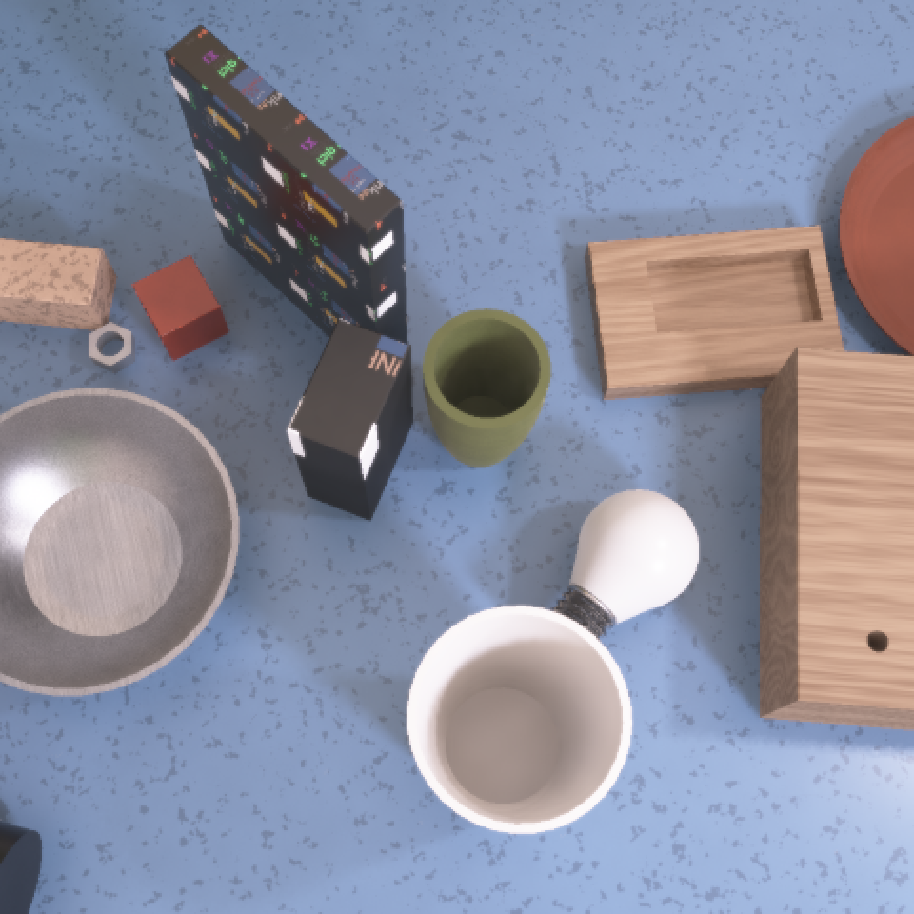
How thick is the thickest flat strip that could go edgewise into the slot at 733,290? About 4 centimeters.
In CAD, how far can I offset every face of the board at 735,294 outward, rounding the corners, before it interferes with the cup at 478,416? About 4 centimeters.
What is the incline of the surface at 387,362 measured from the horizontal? About 1 deg.
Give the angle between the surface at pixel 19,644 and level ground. About 51 deg.
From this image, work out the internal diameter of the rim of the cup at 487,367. About 4 centimeters.
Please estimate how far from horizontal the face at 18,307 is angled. About 90 deg.
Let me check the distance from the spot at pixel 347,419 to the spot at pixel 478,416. About 11 centimeters.
